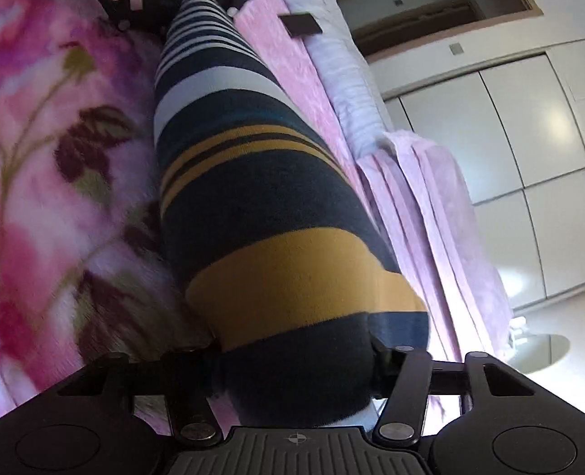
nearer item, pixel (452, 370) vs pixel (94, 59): pixel (452, 370)
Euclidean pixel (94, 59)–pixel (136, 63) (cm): 4.0
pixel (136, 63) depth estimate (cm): 20.2
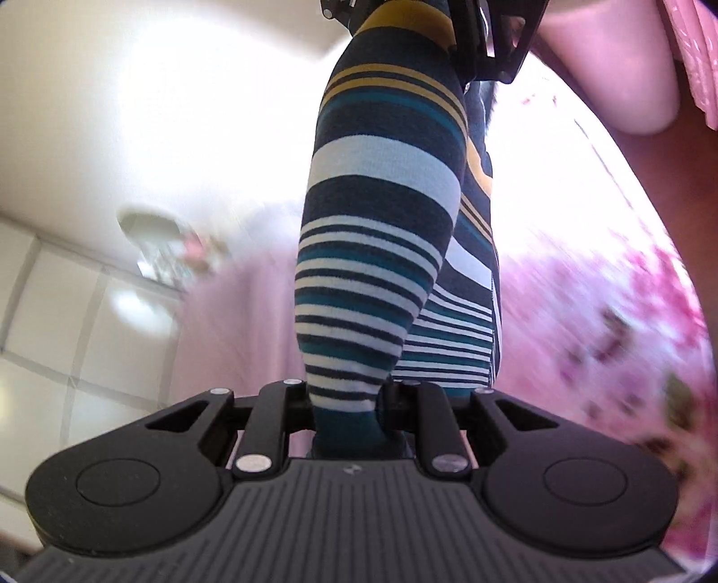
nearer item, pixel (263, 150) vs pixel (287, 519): pixel (287, 519)
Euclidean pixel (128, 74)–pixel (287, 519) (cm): 150.8
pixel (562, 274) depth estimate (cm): 40.8
